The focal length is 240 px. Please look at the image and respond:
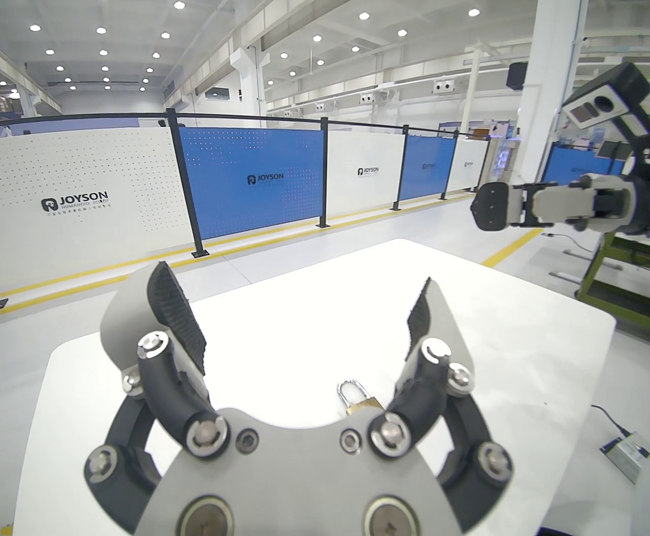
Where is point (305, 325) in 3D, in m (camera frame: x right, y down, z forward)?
(-0.004, 0.106, 0.473)

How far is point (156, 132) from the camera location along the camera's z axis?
1.691 metres

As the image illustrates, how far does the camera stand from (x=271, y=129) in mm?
2168

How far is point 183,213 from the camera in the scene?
201.1 cm

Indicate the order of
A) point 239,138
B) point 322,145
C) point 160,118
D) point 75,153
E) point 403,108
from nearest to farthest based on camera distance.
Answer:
1. point 75,153
2. point 160,118
3. point 239,138
4. point 322,145
5. point 403,108

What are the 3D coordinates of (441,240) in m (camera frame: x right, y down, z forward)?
(1.423, -0.321, 2.545)

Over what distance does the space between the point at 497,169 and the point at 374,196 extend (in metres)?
3.185

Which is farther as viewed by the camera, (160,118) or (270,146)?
(270,146)

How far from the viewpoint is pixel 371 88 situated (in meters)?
6.065

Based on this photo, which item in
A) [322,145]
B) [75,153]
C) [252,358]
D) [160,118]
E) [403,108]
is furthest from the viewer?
[403,108]

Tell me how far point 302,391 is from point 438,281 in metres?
0.465

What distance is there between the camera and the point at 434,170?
152.12 inches

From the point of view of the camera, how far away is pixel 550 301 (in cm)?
54.3

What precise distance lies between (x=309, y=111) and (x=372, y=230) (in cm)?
547.4

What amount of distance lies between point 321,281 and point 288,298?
4.26 inches

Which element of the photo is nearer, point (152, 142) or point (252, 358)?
point (252, 358)

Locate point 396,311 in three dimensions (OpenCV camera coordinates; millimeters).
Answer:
(189, 87, 513)

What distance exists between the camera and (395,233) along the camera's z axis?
8.806ft

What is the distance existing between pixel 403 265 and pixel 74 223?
214.0 centimetres

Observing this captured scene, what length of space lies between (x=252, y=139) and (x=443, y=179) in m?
3.480

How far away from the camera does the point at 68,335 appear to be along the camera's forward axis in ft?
4.164

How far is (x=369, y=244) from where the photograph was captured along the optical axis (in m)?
2.399

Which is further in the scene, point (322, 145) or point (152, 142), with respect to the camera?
point (322, 145)
